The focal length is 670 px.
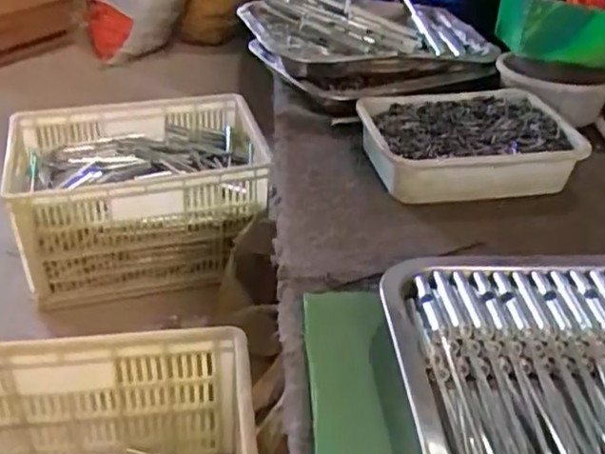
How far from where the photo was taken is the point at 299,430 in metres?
0.376

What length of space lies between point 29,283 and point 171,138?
38.6 centimetres

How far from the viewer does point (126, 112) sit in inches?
51.52

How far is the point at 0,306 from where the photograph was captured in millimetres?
1177

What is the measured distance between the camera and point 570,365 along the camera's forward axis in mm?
398

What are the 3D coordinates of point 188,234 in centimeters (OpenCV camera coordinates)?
(-20.8, 1.4, 121.7)

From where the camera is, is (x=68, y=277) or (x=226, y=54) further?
(x=226, y=54)

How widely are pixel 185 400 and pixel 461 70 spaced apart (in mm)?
550

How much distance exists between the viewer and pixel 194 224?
120.7 cm

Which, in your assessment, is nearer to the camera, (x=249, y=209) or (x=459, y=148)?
(x=459, y=148)

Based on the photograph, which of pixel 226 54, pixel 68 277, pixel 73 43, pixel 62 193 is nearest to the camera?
pixel 62 193

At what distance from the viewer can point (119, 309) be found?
1256 mm

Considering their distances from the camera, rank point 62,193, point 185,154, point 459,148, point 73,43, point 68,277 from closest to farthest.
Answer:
1. point 459,148
2. point 62,193
3. point 68,277
4. point 185,154
5. point 73,43

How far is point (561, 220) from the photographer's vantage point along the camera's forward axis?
0.569 m

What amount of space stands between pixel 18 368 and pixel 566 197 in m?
0.655

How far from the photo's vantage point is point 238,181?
46.16 inches

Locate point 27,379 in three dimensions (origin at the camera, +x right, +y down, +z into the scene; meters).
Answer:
(-0.344, 0.190, 0.829)

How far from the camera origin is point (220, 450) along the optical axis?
0.973m

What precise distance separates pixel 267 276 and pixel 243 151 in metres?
0.252

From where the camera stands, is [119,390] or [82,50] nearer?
[119,390]

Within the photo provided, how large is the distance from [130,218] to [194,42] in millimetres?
1715

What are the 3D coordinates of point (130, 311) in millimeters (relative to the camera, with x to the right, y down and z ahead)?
(-326, 161, 1263)

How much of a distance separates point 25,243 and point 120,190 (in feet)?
0.606
